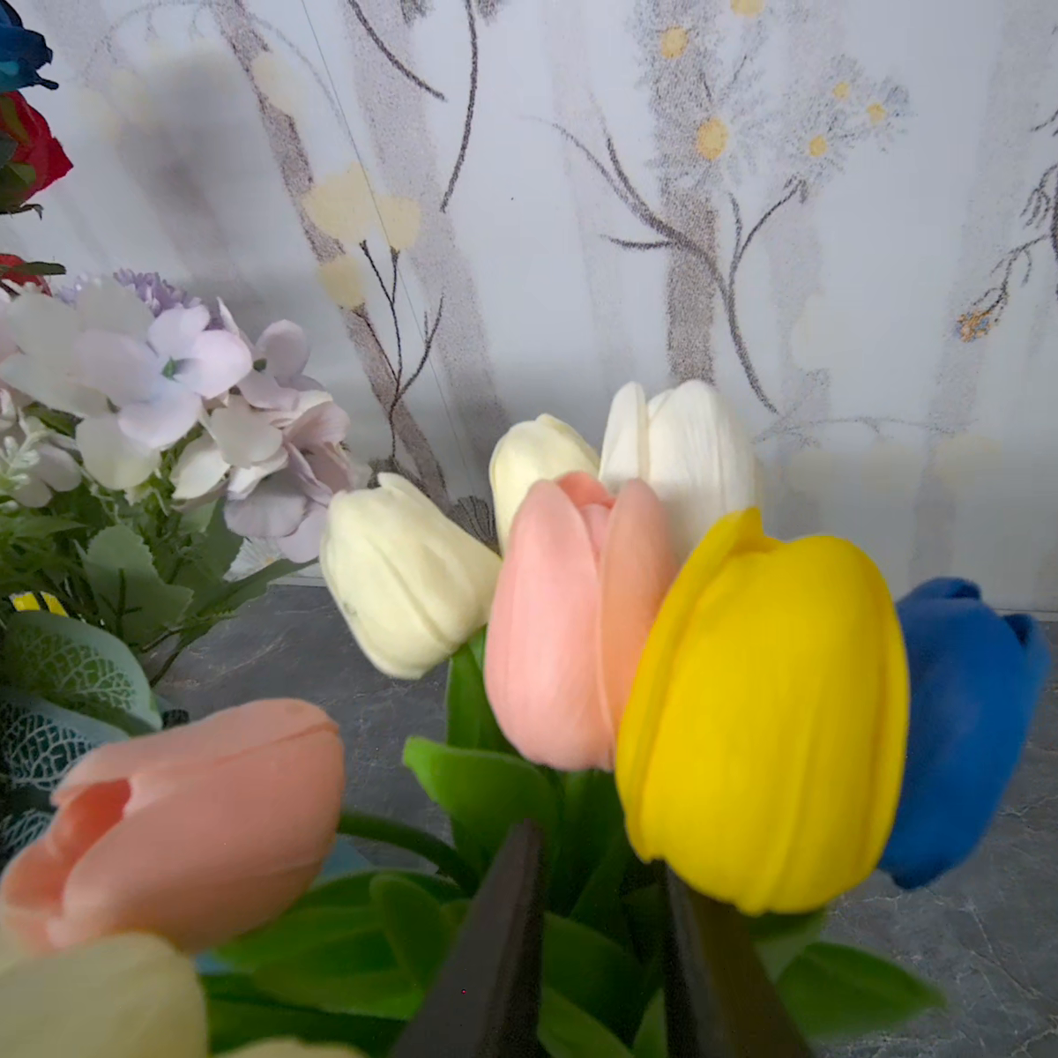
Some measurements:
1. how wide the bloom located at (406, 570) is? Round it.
4 centimetres.
